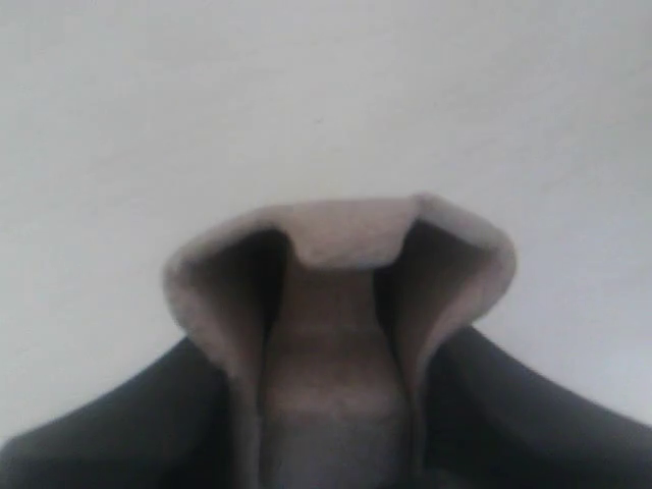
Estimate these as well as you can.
Q: Estimate the camera's range to the spot at pixel [311, 58].
A: 13.7 centimeters
Q: Straight-line distance, the spot at pixel [14, 31] to the spot at pixel [505, 18]?
A: 12.8 centimeters
Q: What's the camera's distance to the spot at pixel [532, 166]?
A: 15.8 centimeters
Q: Q: distance between the spot at pixel [79, 261] and the spot at pixel [311, 58]?
A: 8.8 centimeters
Q: Find the distance between the spot at pixel [292, 178] and the camera.
A: 14.7 centimeters
Q: what is distance of the spot at pixel [79, 261] to the camera
A: 14.6 centimeters
Q: What depth does the camera see the spot at pixel [14, 31] at?
A: 12.3 centimeters
Q: Tell me the distance from the viewpoint to the spot at pixel [268, 211].
A: 14.5 centimeters
